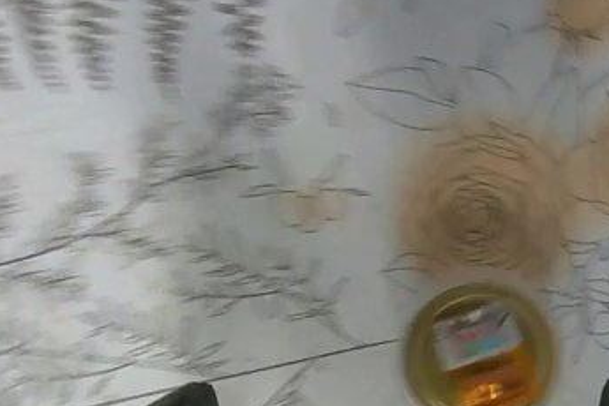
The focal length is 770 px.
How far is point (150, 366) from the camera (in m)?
0.21
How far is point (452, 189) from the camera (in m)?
0.19
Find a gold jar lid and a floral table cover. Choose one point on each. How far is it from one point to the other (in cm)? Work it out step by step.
Gold jar lid: pixel (433, 382), depth ≈ 19.4 cm
Floral table cover: pixel (105, 126), depth ≈ 19.3 cm
Offset in the image plane ≈ 10.6 cm
Depth offset = 19.4 - 19.3 = 0.1 cm
Straight-line distance = sqrt(offset in the image plane^2 + depth offset^2) = sqrt(10.6^2 + 0.1^2) = 10.6 cm
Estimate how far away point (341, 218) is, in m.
0.19
